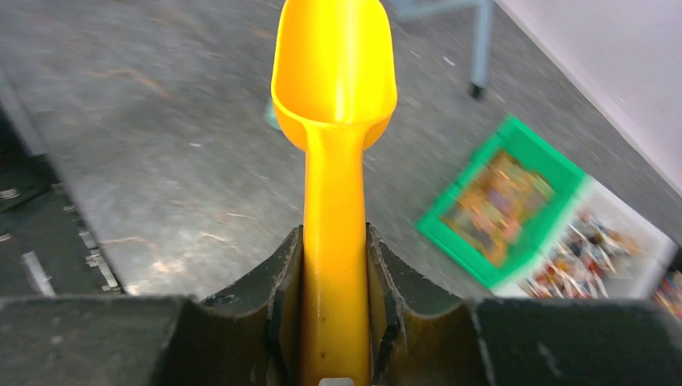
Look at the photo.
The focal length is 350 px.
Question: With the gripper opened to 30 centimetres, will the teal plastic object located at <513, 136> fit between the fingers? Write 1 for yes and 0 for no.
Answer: 1

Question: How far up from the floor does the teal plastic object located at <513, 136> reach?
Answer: It's 8 centimetres tall.

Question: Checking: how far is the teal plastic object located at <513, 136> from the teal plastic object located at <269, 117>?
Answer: approx 32 centimetres

